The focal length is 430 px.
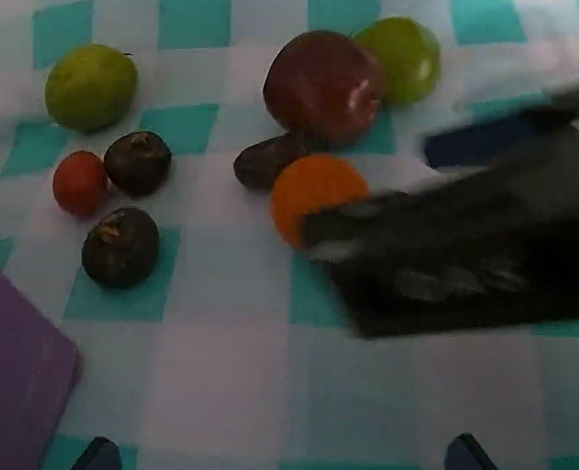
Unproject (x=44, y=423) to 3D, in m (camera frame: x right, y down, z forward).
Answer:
(-0.103, 0.073, 0.143)

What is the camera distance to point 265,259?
0.201 m

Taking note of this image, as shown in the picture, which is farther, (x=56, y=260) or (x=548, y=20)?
(x=548, y=20)

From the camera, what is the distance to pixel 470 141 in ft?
0.532

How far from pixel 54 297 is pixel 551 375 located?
0.801 ft

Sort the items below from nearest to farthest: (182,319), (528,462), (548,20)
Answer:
(528,462), (182,319), (548,20)

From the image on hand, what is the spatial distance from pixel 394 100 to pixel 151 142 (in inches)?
5.86

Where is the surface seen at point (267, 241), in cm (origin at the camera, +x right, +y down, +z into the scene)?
(-1.1, 0.3, 20.8)

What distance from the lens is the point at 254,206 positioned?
0.223 metres

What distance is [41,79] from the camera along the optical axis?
0.296 meters

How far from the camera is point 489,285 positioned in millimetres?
66

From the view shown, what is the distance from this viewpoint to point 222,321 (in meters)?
0.182

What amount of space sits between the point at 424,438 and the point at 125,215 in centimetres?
16.6

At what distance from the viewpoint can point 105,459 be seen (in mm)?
92

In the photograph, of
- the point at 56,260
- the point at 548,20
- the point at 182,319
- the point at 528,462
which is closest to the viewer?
the point at 528,462

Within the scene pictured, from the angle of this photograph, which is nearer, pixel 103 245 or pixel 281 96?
pixel 103 245

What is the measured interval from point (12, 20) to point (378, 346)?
0.382 m

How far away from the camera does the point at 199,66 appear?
0.983 feet

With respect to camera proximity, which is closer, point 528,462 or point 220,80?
point 528,462

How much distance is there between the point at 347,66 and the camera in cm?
21.5

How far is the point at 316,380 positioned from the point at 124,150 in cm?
15.9

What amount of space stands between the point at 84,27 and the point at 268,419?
0.322 metres

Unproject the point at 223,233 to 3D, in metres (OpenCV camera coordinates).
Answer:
(-0.033, -0.001, 0.212)
